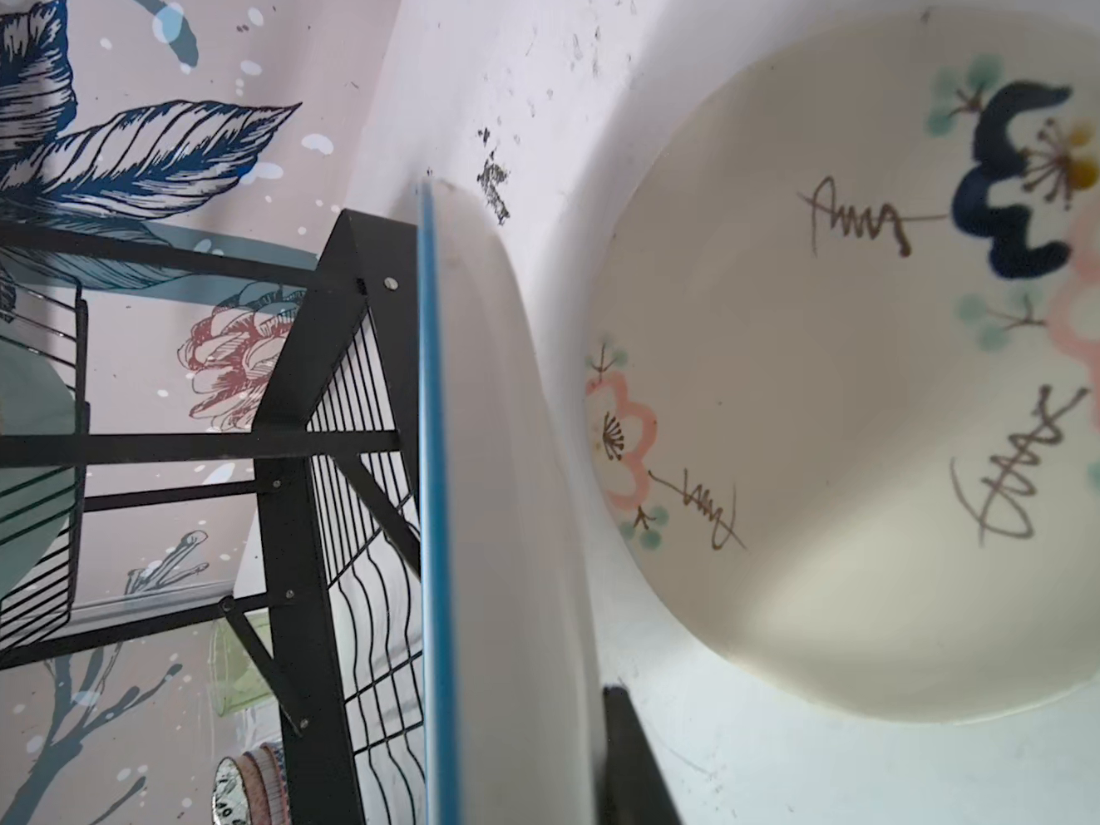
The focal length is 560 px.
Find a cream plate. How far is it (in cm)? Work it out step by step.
Pixel: (932, 369)
Edge pixels: (885, 17), (991, 716)
Size in the image = √((991 − 885)² + (716 − 17)²) = 707 px
True size ≈ 19.2 cm
Distance from the camera = focal length × true size / size in the image = 560 × 19.2 / 707 = 15.2 cm
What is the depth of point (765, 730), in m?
0.210
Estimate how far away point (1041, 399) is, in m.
0.148
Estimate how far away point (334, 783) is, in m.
0.428
